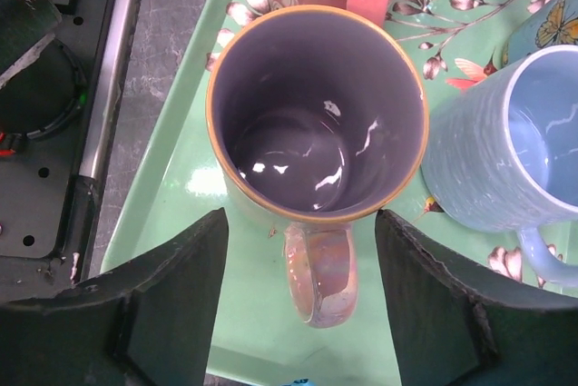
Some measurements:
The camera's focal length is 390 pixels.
[request] Along the horizontal axis, does the gripper sit right of the light blue cup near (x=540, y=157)?
[reply] no
[request] Looking at this image, is the green tray near (x=268, y=349) to the left of the gripper?
[reply] yes
